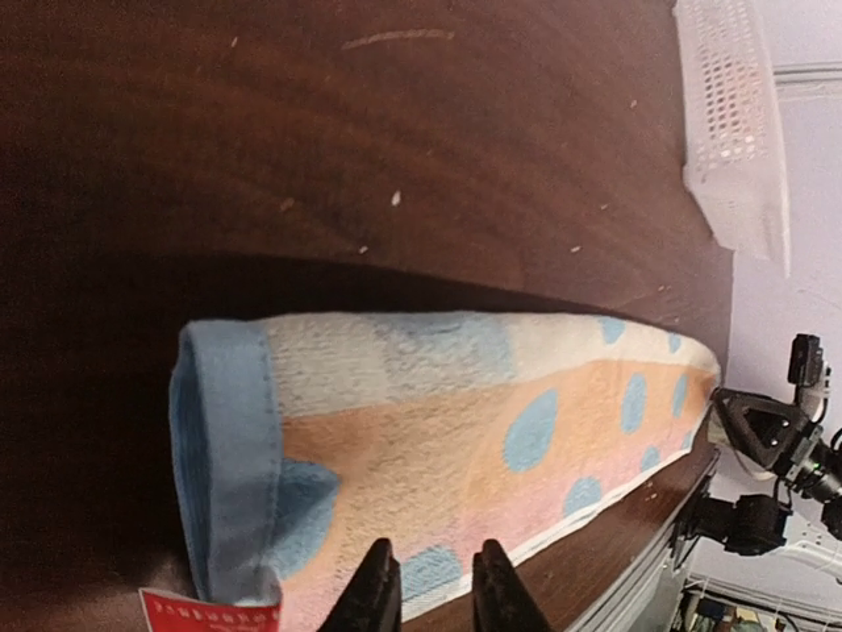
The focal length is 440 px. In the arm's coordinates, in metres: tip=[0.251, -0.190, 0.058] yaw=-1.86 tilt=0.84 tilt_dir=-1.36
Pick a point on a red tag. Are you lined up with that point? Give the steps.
Red tag: pixel (171, 612)
Going straight down, the gripper lands at: (350, 508)
Offset right in the image ≈ -0.057 m
Offset up in the image ≈ -0.012 m
Image right, in the arm's axes = (cos(yaw), sin(yaw)) = (cos(-1.86), sin(-1.86)) = (-0.285, -0.958)
Image up, in the arm's axes = (-sin(yaw), cos(yaw)) = (0.958, -0.285)
Move = offset right * image right + offset up * image up = -0.057 * (-0.285, -0.958) + (-0.012) * (0.958, -0.285) = (0.005, 0.058) m
Target = tip + move = (0.251, -0.190) + (0.005, 0.058) = (0.256, -0.132) m
Length of the move = sqrt(0.005^2 + 0.058^2) = 0.058 m
Lined up (within 0.02 m)? 0.058 >= 0.02, so no
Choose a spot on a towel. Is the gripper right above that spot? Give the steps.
Towel: pixel (332, 433)
Going straight down, the gripper lands at: (350, 508)
Offset right in the image ≈ -0.010 m
Offset up in the image ≈ 0.026 m
Image right, in the arm's axes = (cos(yaw), sin(yaw)) = (cos(-1.86), sin(-1.86)) = (-0.285, -0.958)
Image up, in the arm's axes = (-sin(yaw), cos(yaw)) = (0.958, -0.285)
Move = offset right * image right + offset up * image up = -0.010 * (-0.285, -0.958) + 0.026 * (0.958, -0.285) = (0.028, 0.002) m
Target = tip + move = (0.251, -0.190) + (0.028, 0.002) = (0.279, -0.188) m
Length of the move = sqrt(0.028^2 + 0.002^2) = 0.028 m
Lined up (within 0.02 m)? 0.028 >= 0.02, so no
